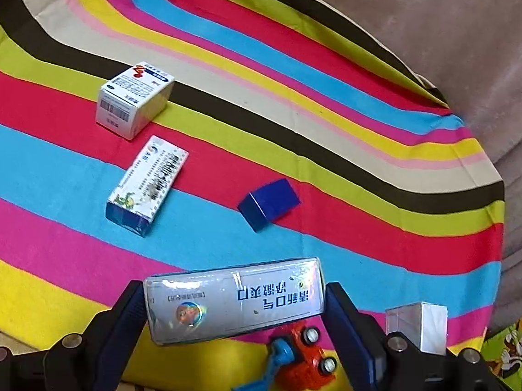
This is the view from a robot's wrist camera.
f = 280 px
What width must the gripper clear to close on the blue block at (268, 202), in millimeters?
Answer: About 30 millimeters
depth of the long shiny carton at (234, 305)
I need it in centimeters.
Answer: About 9.5 centimeters
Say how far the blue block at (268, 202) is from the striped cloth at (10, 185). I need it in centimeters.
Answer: About 20.6 centimeters
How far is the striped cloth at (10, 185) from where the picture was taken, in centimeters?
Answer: About 16.2 centimeters
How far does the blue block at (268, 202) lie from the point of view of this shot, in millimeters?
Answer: About 227 millimeters
